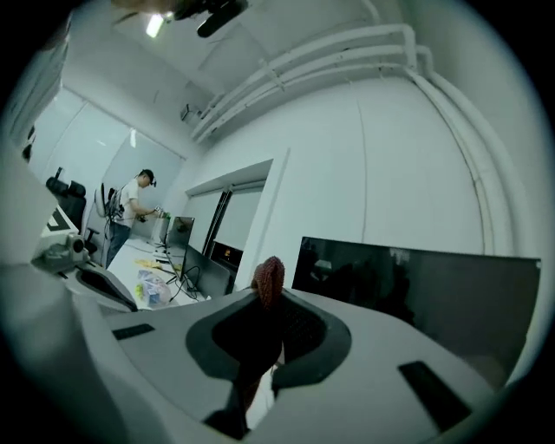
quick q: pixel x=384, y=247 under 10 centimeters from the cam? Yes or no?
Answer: No.
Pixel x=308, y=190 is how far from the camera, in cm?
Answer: 64.5 centimeters.
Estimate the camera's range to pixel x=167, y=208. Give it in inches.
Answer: 78.8 inches.
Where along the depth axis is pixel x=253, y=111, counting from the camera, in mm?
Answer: 1613 millimeters.
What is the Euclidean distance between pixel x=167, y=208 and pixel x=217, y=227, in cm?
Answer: 153.4 centimeters.
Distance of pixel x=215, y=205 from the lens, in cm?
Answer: 147.9 centimeters.
